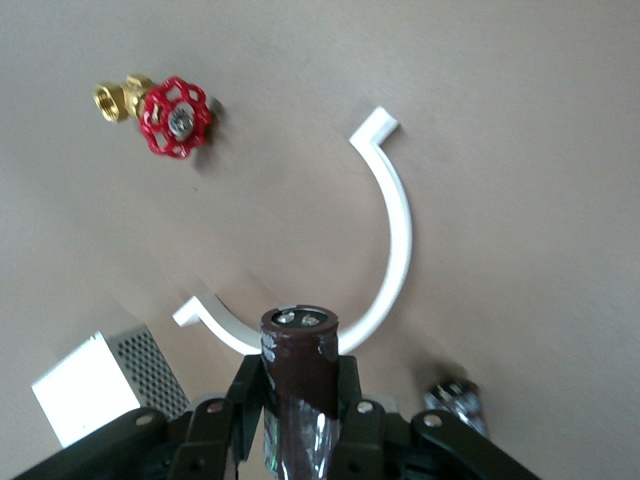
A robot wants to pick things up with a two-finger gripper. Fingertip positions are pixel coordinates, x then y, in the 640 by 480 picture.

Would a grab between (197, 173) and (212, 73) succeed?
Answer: No

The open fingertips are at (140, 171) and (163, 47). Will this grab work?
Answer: No

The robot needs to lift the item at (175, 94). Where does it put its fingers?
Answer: [[163, 170], [202, 68]]

